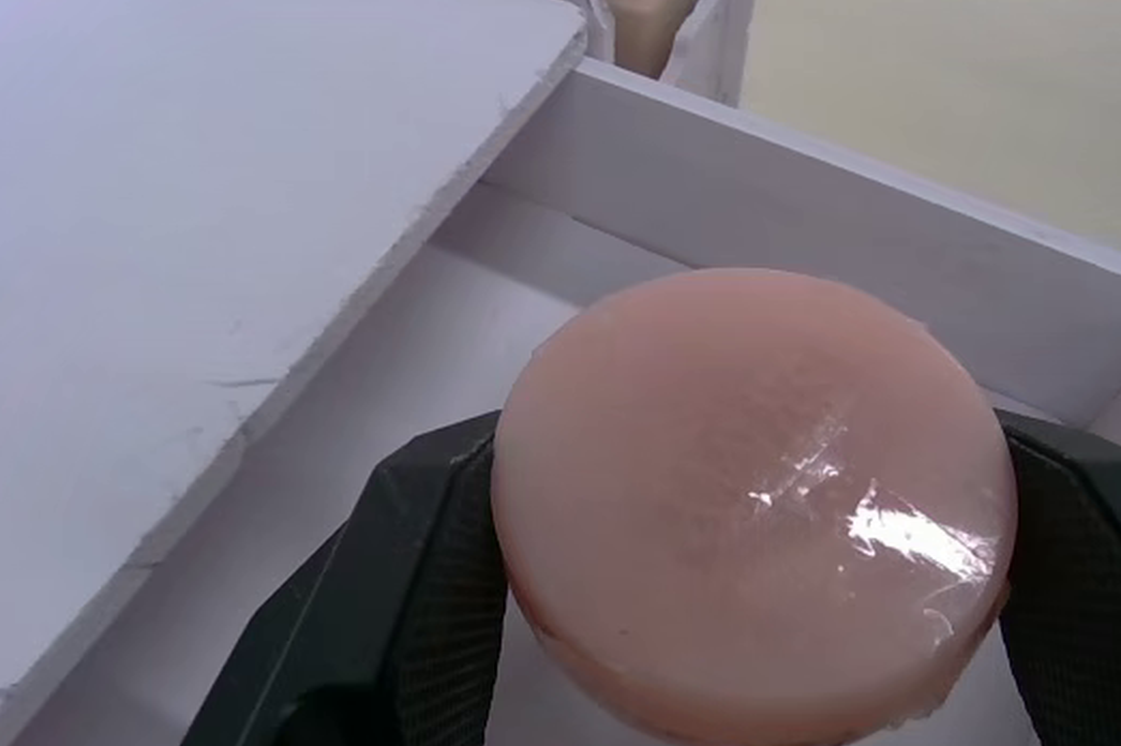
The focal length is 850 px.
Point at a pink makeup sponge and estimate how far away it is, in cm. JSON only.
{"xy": [753, 500], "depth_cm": 8.3}
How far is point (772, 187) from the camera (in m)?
0.153
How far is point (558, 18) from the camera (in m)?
0.154
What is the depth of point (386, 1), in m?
0.154
